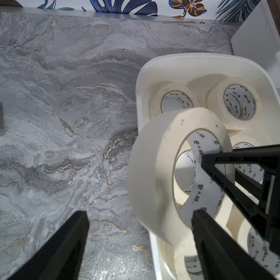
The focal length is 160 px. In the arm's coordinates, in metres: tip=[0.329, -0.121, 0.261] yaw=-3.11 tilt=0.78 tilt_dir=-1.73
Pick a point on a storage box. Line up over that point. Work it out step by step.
Storage box: pixel (199, 57)
Where the gripper would land: (119, 194)
Error right in the image: about 0.161 m
Error up in the image: about 0.267 m
Image right, in the arm's axes = (cos(yaw), sin(yaw)) = (cos(-3.11), sin(-3.11)) = (-1.000, -0.032)
Image up, in the arm's axes = (-sin(yaw), cos(yaw)) = (0.032, -1.000)
Move = error right * image right + error up * image up = 0.161 * (-1.000, -0.032) + 0.267 * (0.032, -1.000) = (-0.152, -0.272) m
Target = tip + move = (0.329, -0.121) + (-0.152, -0.272) = (0.177, -0.393) m
Length of the move = sqrt((-0.152)^2 + (-0.272)^2) = 0.312 m
Lined up to begin with (within 0.02 m)? 0.312 >= 0.02, so no
